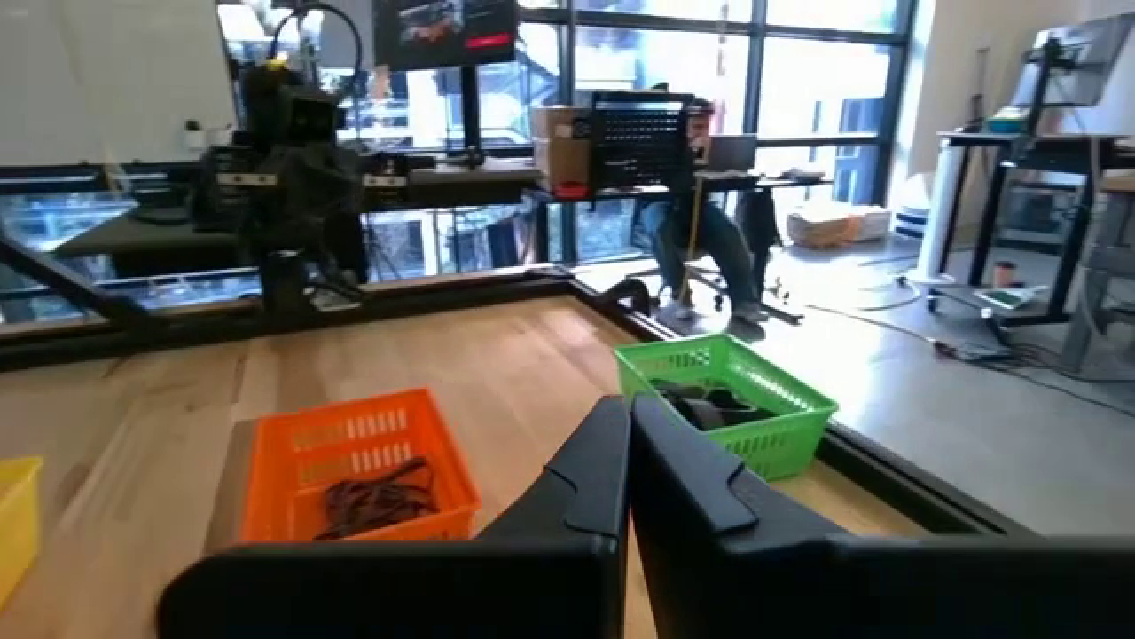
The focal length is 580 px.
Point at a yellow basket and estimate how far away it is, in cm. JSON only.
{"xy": [18, 469], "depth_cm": 32.7}
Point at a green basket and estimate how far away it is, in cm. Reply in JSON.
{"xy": [712, 361], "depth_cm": 51.2}
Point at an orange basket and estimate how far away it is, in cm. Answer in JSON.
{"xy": [348, 441], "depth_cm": 39.7}
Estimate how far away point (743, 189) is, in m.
3.205
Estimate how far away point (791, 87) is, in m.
4.241
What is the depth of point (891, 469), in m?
0.387
